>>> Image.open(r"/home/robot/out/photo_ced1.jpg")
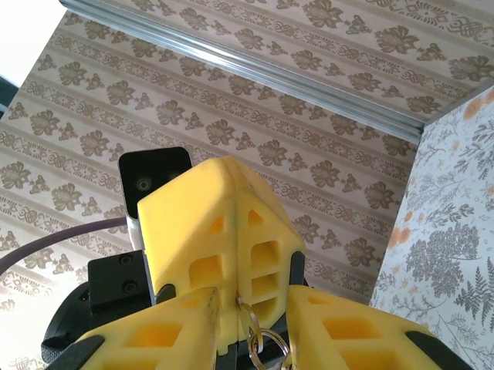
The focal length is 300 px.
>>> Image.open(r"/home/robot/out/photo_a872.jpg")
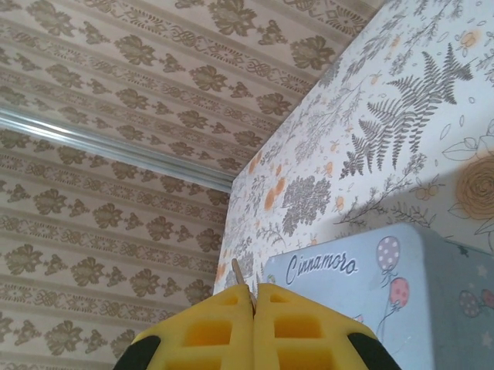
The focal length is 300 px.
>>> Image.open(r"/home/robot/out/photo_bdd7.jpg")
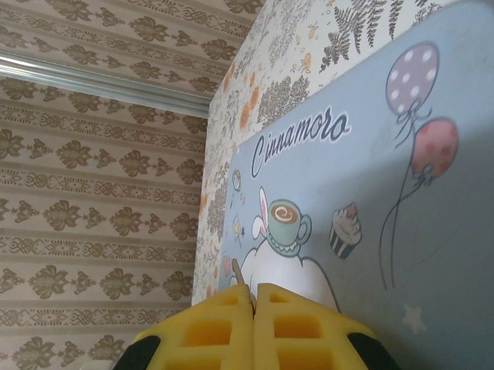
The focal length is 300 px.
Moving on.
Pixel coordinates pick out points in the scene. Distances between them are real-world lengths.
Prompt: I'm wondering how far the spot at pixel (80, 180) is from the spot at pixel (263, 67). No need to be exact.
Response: 0.52 metres

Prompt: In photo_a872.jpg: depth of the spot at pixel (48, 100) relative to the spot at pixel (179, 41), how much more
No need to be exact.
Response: 0.20 metres

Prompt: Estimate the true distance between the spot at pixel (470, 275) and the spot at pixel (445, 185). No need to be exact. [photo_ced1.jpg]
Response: 0.17 metres

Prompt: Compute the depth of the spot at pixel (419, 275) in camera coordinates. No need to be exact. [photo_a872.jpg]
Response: 0.13 metres

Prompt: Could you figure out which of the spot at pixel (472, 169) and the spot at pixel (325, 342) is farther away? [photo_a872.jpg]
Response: the spot at pixel (472, 169)

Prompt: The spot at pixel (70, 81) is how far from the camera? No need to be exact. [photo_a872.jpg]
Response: 0.63 metres

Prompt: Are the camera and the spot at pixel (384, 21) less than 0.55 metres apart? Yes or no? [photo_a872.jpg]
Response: yes

